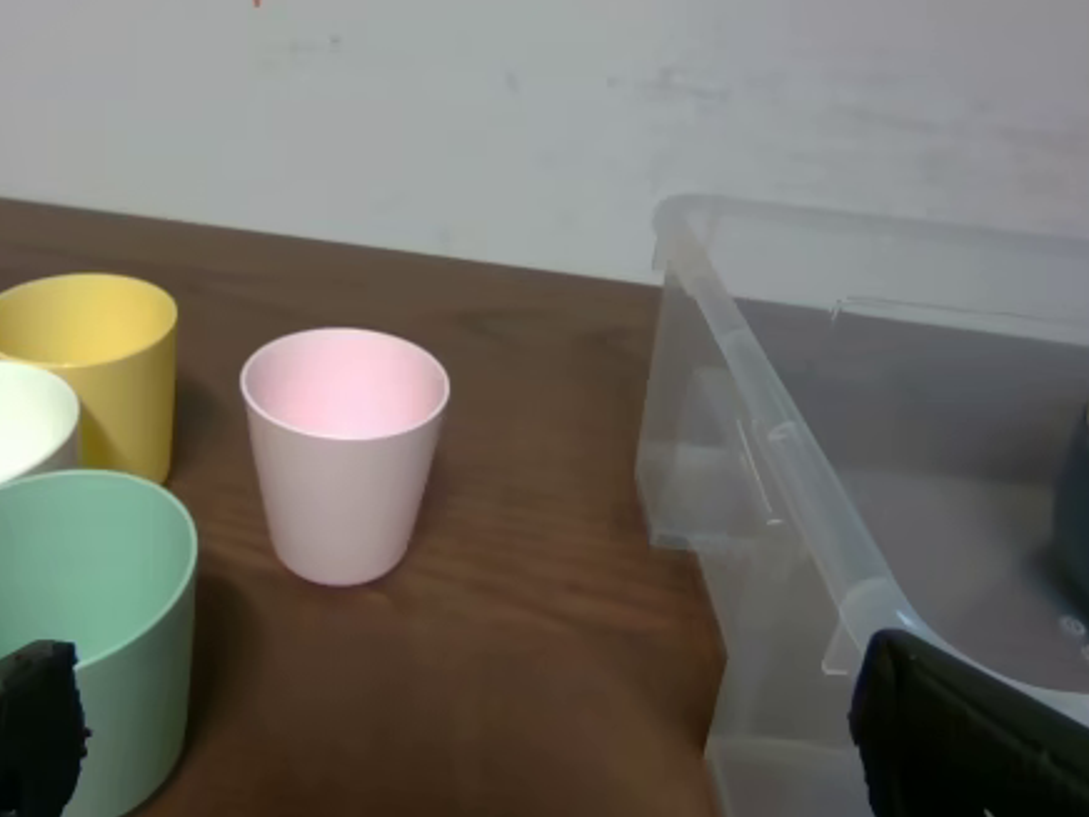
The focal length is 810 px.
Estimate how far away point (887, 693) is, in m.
0.079
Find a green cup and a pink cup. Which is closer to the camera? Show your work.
Green cup: pixel (61, 560), depth ≈ 25.4 cm
Pink cup: pixel (343, 388), depth ≈ 34.2 cm
Compare the depths: 25.4 < 34.2
Closer to the camera: green cup
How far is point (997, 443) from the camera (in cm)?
41.1
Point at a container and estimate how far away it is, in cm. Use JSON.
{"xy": [887, 351], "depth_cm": 38.8}
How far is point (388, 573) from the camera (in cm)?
34.0
